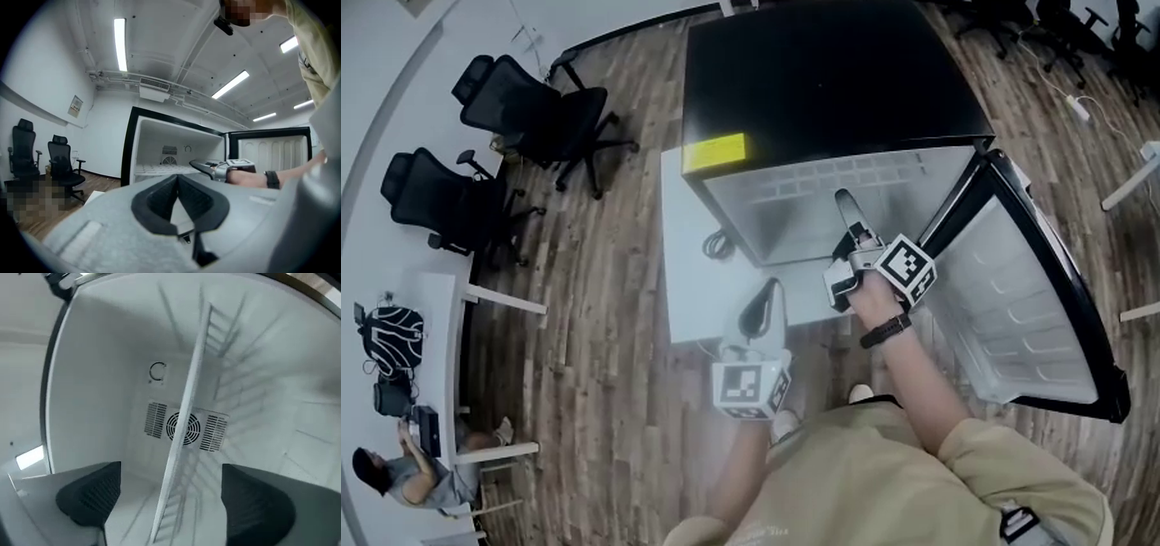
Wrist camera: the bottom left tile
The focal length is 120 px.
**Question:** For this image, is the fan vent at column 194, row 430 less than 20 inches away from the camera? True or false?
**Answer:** True.

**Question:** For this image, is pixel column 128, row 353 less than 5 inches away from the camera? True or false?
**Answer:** False.

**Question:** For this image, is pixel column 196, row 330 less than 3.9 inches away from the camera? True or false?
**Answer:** False.

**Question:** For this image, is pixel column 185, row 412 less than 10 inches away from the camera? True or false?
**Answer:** True.

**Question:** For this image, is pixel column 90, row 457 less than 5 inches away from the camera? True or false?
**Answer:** False.

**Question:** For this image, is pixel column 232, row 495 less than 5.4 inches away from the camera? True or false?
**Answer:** True.

